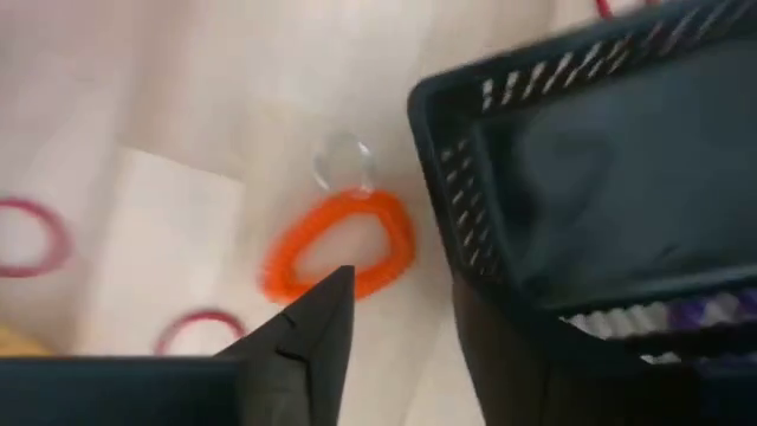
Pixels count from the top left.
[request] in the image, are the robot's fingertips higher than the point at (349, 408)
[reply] Yes
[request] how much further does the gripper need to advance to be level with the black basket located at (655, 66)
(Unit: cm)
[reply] 4.5 cm
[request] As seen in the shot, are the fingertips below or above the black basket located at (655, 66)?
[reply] Below
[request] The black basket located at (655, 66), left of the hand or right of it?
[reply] Right
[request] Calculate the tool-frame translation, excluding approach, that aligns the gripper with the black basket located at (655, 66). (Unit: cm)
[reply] 8.7 cm right, then 5.8 cm up
